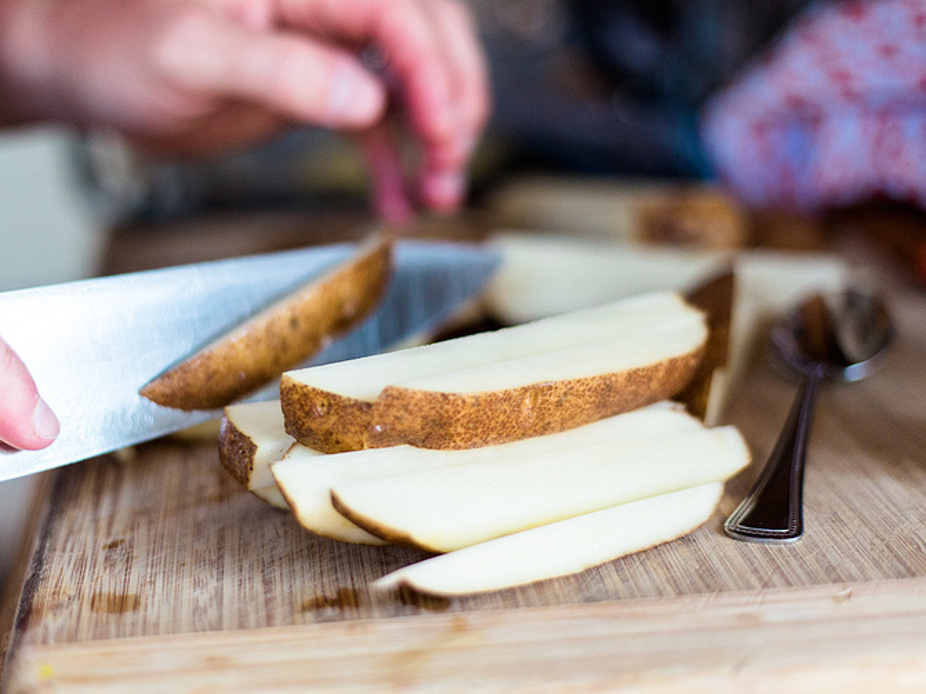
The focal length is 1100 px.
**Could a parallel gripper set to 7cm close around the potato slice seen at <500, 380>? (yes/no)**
Yes.

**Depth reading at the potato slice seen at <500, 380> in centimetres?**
Approx. 28.5cm.

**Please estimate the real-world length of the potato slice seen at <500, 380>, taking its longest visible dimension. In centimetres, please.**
Approx. 11.2cm.

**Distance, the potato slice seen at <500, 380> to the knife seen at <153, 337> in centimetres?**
Approx. 10.0cm.

